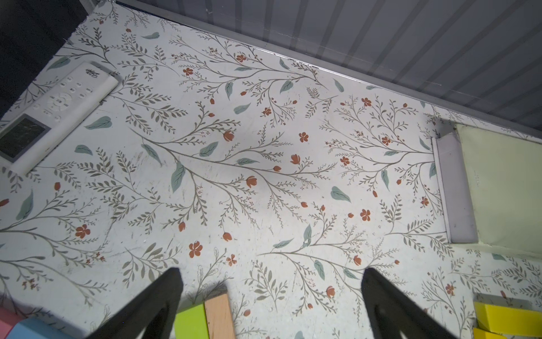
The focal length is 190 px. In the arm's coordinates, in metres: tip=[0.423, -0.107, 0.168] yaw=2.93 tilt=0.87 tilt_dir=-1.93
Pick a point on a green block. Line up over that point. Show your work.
Green block: at (190, 320)
Where the gripper would land: (249, 262)
Offset right in the picture ≈ -0.059 m
Offset up in the picture ≈ -0.050 m
Picture right, in the arm's axes = (cos(yaw), sin(yaw)) = (cos(2.93), sin(2.93)) = (-0.978, 0.210)
Picture up, in the arm's axes = (-sin(yaw), cos(yaw)) = (-0.210, -0.978)
Move = offset right × picture right + offset up × picture up = -0.059 × (-0.978, 0.210) + (-0.050) × (-0.210, -0.978) = (0.068, 0.037) m
New position = tip + move = (0.423, -0.107) + (0.068, 0.037) = (0.491, -0.070) m
Distance to move = √(0.068² + 0.037²) = 0.077 m
Already lined up (within 0.02 m)? 0.077 ≥ 0.02, so no
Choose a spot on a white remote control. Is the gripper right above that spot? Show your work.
White remote control: at (59, 113)
Where the gripper would land: (249, 262)
Offset right in the picture ≈ -0.248 m
Offset up in the picture ≈ 0.163 m
Picture right, in the arm's axes = (cos(yaw), sin(yaw)) = (cos(2.93), sin(2.93)) = (-0.978, 0.210)
Picture up, in the arm's axes = (-sin(yaw), cos(yaw)) = (-0.210, -0.978)
Move = offset right × picture right + offset up × picture up = -0.248 × (-0.978, 0.210) + 0.163 × (-0.210, -0.978) = (0.208, -0.211) m
New position = tip + move = (0.423, -0.107) + (0.208, -0.211) = (0.631, -0.318) m
Distance to move = √(0.208² + (-0.211)²) = 0.296 m
Lined up (within 0.02 m)? 0.296 ≥ 0.02, so no
